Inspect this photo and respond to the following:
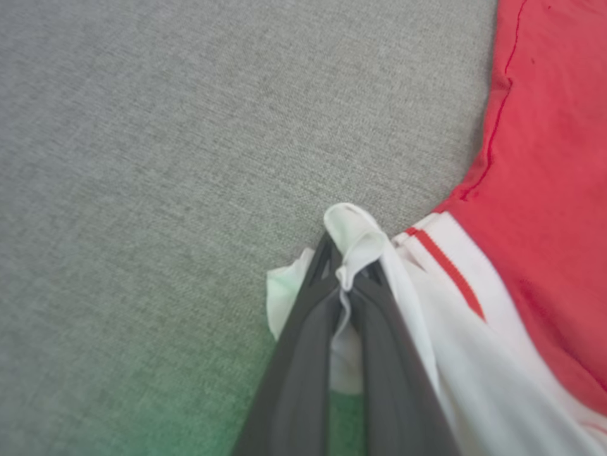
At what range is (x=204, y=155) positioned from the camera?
11.1cm

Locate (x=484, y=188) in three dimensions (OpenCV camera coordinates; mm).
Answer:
(67, -15, 108)

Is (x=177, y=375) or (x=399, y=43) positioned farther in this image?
(x=399, y=43)

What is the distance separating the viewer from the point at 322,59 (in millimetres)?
130

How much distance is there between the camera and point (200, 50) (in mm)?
129

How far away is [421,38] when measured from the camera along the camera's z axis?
5.49 inches

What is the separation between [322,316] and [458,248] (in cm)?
5.7

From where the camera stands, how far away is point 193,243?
0.10 metres

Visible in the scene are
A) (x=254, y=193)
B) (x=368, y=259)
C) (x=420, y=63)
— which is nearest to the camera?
(x=368, y=259)

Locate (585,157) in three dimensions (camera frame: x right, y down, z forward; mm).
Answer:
(119, -30, 115)

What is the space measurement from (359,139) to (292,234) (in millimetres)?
46

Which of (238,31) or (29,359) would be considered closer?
(29,359)

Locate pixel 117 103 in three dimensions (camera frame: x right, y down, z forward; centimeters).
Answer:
(-6.9, -4.7, 11.7)

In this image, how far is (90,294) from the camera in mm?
96

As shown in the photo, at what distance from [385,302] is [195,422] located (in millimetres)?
62

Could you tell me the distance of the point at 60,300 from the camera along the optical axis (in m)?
0.10

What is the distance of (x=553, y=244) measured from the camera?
0.336ft

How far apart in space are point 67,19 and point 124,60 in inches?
1.51

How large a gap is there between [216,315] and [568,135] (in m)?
0.16

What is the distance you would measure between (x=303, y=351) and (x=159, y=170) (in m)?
0.08

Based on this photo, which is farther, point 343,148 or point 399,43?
point 399,43

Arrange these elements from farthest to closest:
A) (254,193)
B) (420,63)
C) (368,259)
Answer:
(420,63) → (254,193) → (368,259)

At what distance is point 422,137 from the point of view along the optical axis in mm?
118
